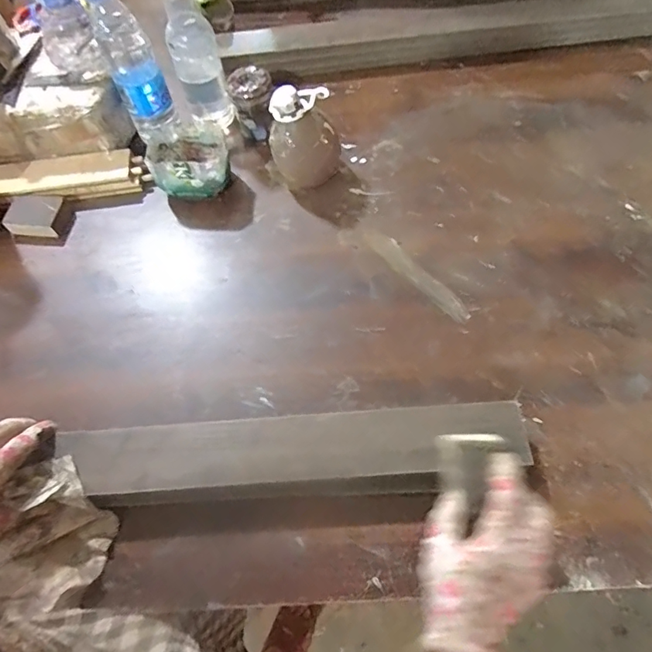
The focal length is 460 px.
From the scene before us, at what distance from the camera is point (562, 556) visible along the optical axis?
424 millimetres

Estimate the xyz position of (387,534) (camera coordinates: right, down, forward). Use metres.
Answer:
(0.060, 0.201, 0.441)

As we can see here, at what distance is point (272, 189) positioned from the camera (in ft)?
2.087

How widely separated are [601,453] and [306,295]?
1.174 feet

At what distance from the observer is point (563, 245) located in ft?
1.886

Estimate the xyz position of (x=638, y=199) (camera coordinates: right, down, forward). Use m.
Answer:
(0.408, -0.166, 0.597)

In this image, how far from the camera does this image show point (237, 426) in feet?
1.460

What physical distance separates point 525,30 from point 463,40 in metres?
0.101

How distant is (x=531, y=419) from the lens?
480mm

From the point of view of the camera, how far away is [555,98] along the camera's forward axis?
686 millimetres

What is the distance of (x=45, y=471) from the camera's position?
0.430 m

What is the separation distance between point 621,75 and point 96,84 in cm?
77.6

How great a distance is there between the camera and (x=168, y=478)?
0.428 m

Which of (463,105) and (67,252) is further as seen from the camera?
(463,105)

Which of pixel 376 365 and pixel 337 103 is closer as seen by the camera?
pixel 376 365

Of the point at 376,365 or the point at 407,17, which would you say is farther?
the point at 407,17

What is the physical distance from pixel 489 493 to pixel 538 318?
253mm

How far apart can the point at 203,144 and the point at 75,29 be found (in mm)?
219

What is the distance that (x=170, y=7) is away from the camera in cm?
57.5

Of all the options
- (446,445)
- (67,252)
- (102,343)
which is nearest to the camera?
(446,445)

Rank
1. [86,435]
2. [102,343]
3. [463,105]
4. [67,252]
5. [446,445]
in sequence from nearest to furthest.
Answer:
[446,445], [86,435], [102,343], [67,252], [463,105]

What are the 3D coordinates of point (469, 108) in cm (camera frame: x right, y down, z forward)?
(21.1, -31.9, 67.1)

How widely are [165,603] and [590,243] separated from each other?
620 millimetres
